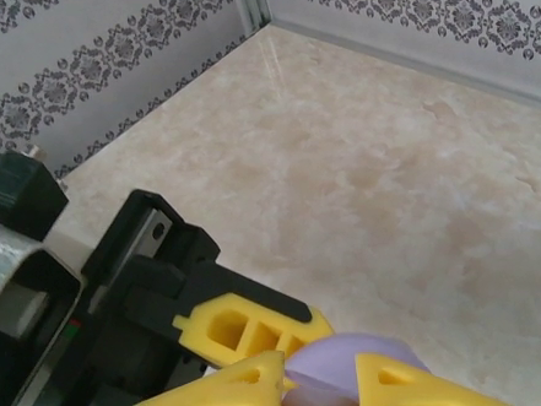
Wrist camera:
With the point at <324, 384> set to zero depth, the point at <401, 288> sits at 35.5 cm.
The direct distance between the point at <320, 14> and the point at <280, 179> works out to 34.4 cm.
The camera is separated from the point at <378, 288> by 45.7 cm.
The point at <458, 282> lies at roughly 43.9 cm from the camera.
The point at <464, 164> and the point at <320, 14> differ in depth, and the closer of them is the point at <464, 164>.
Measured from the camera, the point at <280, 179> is 58.1 cm away.
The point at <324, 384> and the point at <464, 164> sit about 48.4 cm from each other.
